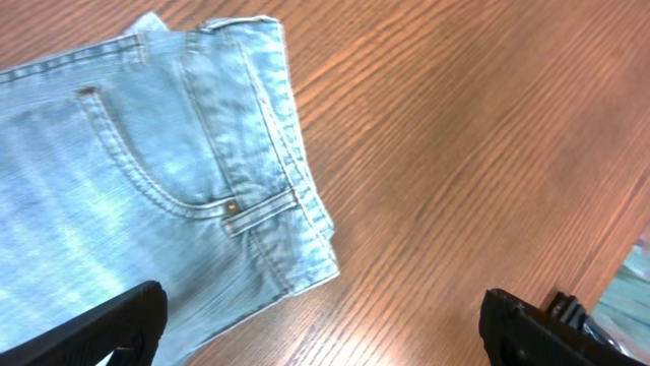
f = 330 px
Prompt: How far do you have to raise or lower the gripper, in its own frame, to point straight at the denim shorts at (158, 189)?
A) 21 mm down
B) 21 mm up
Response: A

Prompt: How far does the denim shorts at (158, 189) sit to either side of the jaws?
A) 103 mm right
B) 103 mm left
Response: B

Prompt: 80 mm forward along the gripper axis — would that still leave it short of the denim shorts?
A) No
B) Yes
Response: B

